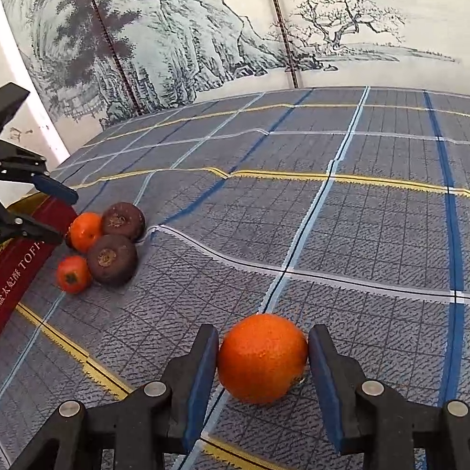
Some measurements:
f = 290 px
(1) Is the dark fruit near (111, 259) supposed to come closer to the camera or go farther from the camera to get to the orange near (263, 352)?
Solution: closer
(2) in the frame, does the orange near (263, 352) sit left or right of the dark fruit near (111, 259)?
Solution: right
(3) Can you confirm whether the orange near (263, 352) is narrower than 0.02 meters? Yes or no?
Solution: No
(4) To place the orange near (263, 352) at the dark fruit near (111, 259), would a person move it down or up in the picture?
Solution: up
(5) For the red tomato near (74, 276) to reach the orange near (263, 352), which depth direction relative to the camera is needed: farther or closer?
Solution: closer
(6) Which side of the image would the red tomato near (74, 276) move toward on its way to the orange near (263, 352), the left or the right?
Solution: right
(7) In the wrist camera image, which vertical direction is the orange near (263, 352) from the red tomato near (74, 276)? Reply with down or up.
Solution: down
